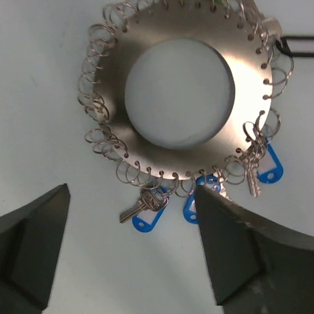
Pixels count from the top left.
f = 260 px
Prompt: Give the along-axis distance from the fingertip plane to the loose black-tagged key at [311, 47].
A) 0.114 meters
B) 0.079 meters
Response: A)

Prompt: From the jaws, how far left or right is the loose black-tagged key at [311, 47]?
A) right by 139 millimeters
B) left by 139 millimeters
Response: A)

